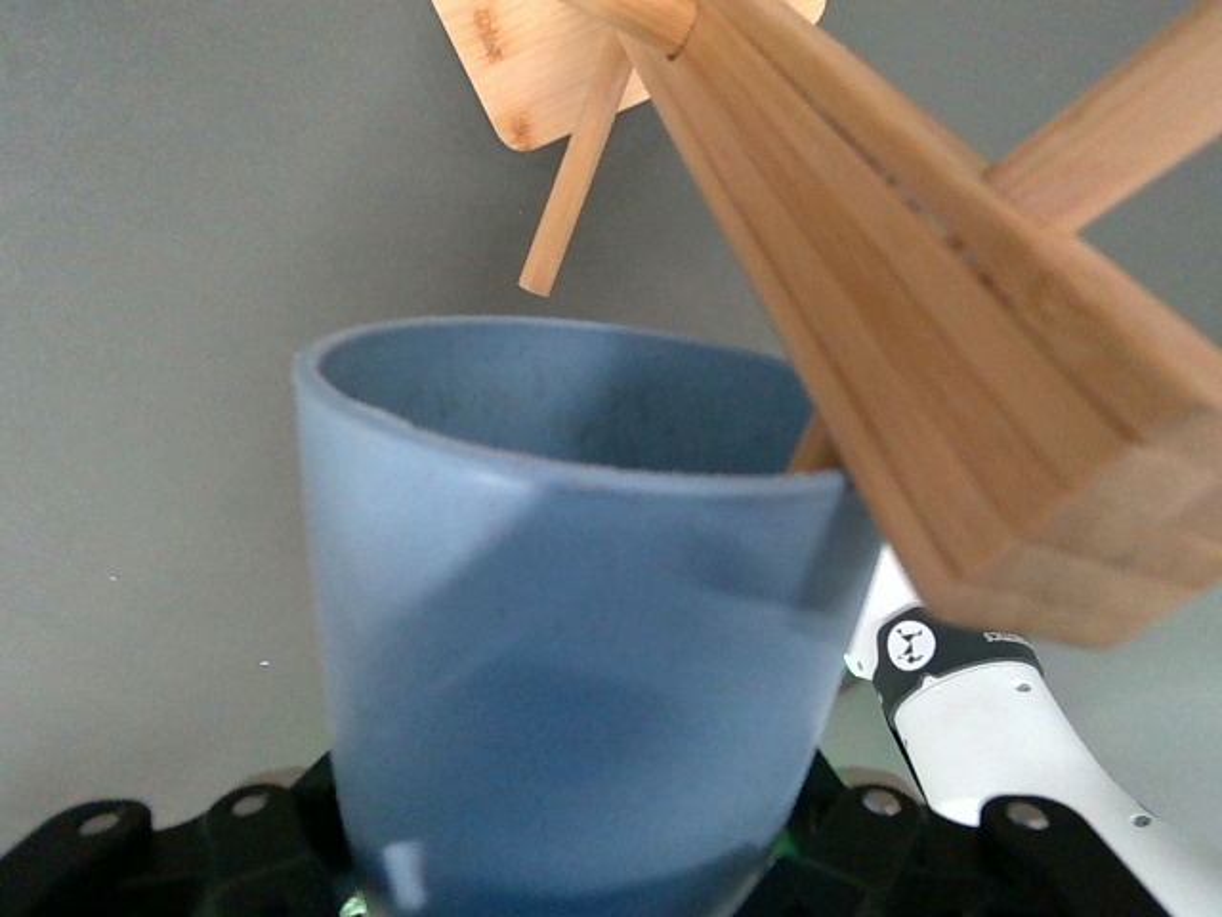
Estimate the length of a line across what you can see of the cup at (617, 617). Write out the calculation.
Actual span ~ 6.5 cm
Edge pixels: (317, 617), (858, 617)
Span in pixels = 858 - 317 = 541 px
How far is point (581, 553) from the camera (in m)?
0.071
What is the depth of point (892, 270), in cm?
7.9
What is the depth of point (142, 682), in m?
0.643
